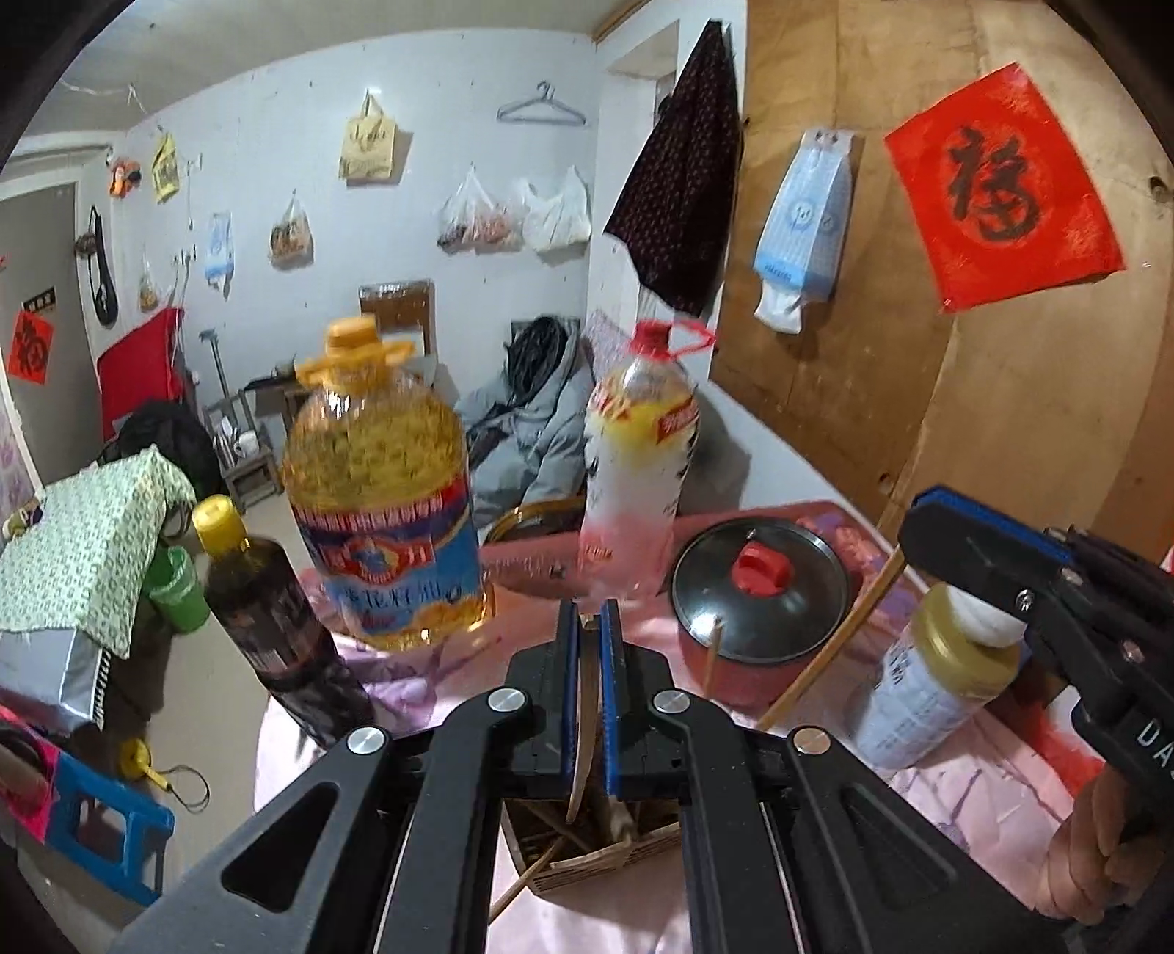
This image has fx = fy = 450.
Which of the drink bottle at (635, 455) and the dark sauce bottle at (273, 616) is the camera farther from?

the drink bottle

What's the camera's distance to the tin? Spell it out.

twenty-eight centimetres

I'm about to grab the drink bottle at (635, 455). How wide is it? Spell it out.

nine centimetres

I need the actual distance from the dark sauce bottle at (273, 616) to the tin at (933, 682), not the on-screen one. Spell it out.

fifty-two centimetres

